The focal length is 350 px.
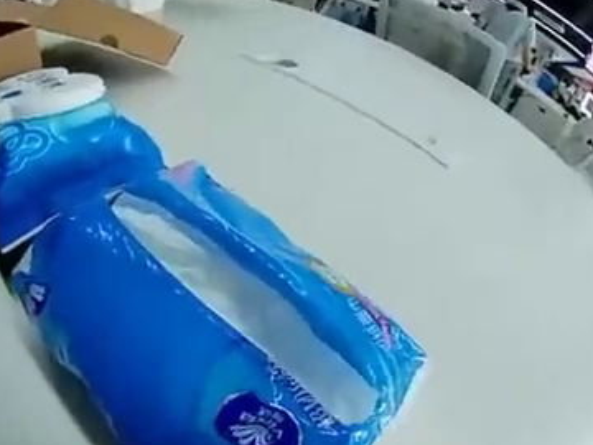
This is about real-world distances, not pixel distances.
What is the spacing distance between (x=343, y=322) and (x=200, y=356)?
0.134 feet

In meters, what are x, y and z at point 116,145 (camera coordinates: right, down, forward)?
(-0.085, -0.041, 0.151)

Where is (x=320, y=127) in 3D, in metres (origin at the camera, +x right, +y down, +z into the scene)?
(0.023, -0.088, 0.313)

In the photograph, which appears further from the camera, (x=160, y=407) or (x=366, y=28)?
(x=366, y=28)

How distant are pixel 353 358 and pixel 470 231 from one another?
0.221 metres

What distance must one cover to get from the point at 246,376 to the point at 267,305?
0.070ft

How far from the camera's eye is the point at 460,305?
0.654ft

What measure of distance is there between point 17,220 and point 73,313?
0.221 feet

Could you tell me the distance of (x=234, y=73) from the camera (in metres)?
0.372

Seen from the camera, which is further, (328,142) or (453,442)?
(328,142)

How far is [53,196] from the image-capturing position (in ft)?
0.422

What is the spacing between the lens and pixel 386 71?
0.565 metres

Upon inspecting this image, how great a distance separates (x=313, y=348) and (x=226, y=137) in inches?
8.16

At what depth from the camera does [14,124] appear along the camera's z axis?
0.120 metres

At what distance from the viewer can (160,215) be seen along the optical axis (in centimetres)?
10.6

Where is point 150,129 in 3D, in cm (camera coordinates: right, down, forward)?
(-10.9, -7.7, 25.0)

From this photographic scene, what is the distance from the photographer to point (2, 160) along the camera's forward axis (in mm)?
111

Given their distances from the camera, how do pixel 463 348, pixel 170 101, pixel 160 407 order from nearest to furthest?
pixel 160 407
pixel 463 348
pixel 170 101

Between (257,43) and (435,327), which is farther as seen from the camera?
(257,43)

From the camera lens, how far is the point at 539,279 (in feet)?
0.843

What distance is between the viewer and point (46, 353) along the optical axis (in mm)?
113

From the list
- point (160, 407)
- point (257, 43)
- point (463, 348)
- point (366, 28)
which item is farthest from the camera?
point (366, 28)

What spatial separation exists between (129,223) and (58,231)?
27 mm
